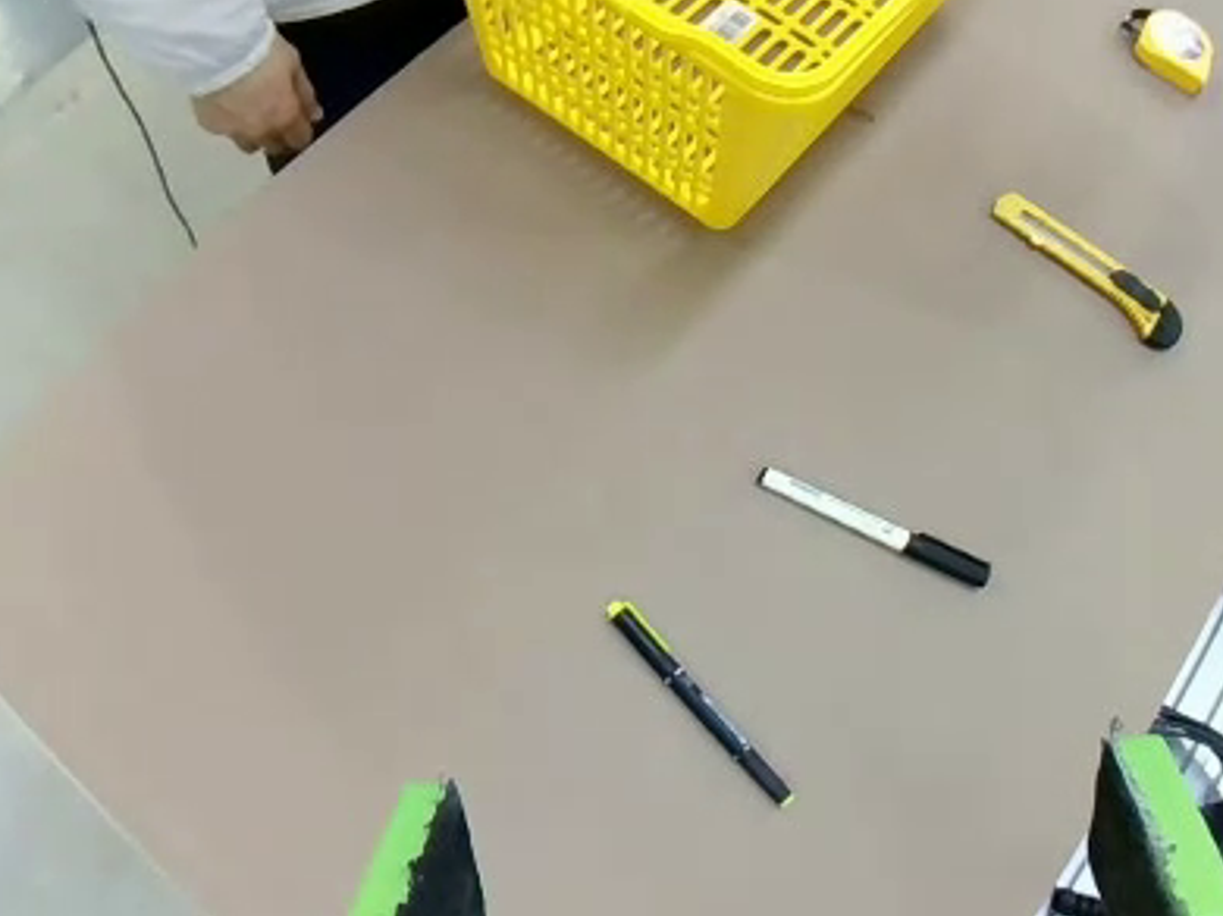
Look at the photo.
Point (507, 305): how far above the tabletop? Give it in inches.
around 0.0 inches

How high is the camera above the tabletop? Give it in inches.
around 22.3 inches

